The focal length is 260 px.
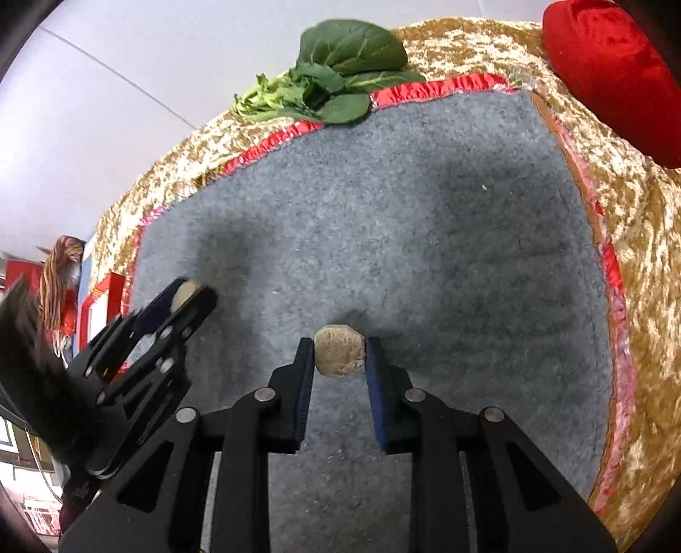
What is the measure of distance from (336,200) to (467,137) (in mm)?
83

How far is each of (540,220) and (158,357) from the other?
20.4 centimetres

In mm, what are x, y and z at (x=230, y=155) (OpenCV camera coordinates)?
(-101, -118, 211)

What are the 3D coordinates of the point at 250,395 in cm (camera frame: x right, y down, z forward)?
(-2.8, 3.7, 7.6)

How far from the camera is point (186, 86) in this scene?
8.31 inches

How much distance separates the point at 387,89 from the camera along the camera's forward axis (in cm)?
13.4

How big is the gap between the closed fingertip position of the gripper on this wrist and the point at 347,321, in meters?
0.017

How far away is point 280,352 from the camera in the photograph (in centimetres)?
14.9

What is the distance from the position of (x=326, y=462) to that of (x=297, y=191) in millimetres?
161

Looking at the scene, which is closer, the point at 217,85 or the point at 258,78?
the point at 258,78

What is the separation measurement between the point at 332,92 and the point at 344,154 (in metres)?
0.053

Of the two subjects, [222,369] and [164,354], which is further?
[222,369]

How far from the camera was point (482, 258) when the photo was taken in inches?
4.21

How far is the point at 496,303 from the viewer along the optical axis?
0.101m

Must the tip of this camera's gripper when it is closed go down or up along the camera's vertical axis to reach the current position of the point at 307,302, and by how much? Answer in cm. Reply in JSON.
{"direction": "up", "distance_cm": 2.5}

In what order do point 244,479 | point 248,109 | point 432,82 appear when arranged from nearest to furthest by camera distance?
1. point 244,479
2. point 432,82
3. point 248,109

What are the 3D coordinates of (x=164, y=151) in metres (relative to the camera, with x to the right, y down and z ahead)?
(-0.267, -0.201, 0.305)

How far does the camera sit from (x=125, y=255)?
0.292m

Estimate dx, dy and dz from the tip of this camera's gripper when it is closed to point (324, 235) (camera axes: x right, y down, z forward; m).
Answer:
(-0.009, -0.063, 0.019)

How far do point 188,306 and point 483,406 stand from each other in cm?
17.4

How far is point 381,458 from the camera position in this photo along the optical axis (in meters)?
0.107

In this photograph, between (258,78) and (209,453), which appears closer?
(209,453)

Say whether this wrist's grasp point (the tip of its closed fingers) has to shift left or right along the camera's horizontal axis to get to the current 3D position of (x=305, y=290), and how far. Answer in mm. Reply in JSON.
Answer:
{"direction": "left", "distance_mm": 19}

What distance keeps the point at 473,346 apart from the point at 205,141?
323mm

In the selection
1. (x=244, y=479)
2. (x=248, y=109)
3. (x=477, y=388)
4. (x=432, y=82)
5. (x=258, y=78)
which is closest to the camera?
(x=244, y=479)

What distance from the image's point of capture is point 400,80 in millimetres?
139

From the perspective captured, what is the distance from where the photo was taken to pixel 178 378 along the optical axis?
0.107 m
